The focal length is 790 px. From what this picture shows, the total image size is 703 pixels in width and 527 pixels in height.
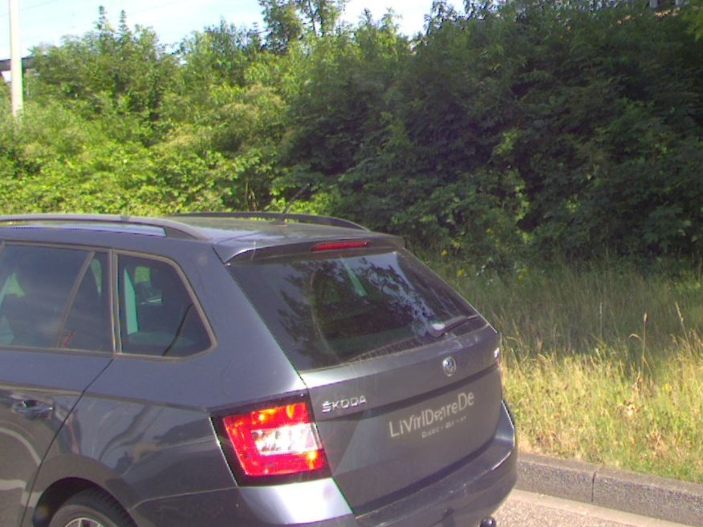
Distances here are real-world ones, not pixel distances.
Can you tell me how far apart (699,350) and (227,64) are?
19.7m

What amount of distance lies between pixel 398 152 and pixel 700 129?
4.55m

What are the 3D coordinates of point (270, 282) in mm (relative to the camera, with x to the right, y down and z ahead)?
(-258, 58, 2635)

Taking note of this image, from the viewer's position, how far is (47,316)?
3503 mm

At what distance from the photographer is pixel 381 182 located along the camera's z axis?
1310 cm

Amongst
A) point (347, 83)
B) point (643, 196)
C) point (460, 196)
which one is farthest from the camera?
point (347, 83)

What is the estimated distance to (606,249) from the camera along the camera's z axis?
9910 mm

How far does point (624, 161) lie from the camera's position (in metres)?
10.9

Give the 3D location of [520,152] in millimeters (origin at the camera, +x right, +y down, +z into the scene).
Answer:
(2516, -1588, 11455)

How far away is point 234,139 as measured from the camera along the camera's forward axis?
14735 mm

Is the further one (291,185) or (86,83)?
(86,83)

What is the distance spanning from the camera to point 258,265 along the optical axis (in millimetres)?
2715

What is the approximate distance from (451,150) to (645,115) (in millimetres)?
2906

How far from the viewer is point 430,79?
10.9m

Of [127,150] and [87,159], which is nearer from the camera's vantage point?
[87,159]

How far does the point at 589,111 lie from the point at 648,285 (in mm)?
3606

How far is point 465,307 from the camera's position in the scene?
312cm

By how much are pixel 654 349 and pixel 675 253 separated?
4.10 meters

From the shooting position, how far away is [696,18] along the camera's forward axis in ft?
23.0

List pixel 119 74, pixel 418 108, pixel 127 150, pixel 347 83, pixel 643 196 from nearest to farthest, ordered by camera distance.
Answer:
pixel 643 196 → pixel 418 108 → pixel 347 83 → pixel 127 150 → pixel 119 74

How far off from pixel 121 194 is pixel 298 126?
3.08 meters

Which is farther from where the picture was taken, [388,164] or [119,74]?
[119,74]

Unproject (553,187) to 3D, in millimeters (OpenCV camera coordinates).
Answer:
(2936, -1058, 11133)
